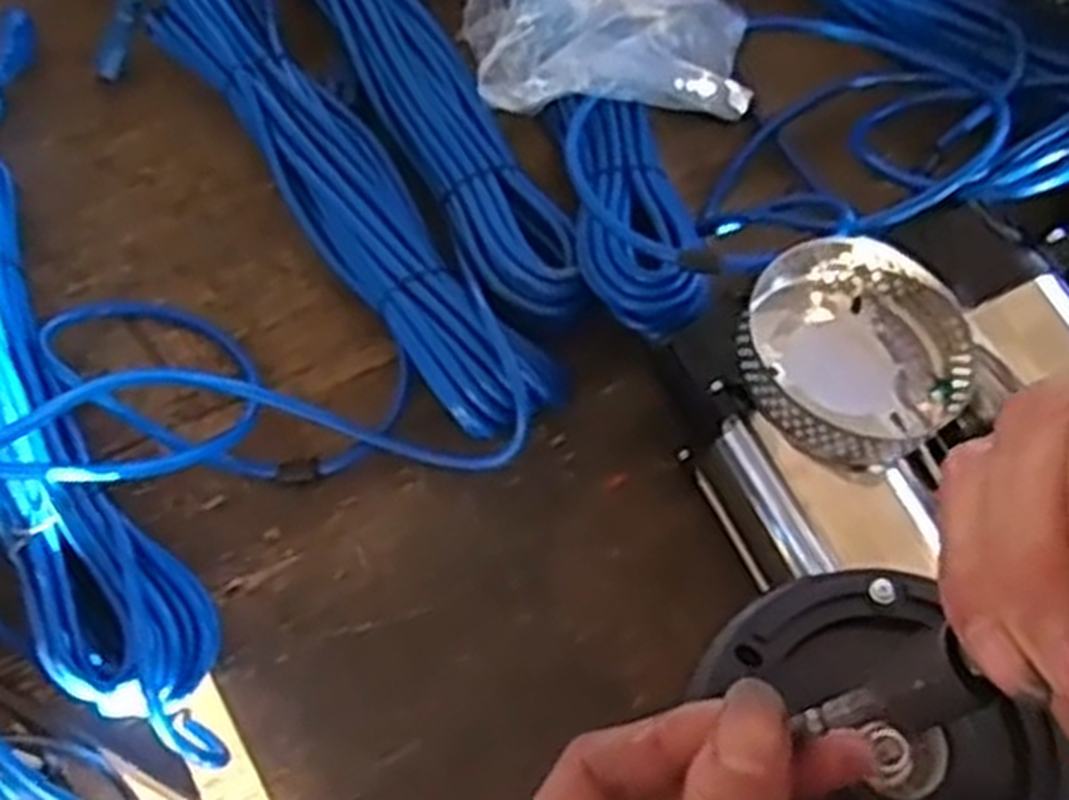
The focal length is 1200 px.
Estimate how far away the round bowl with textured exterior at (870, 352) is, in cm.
56.2
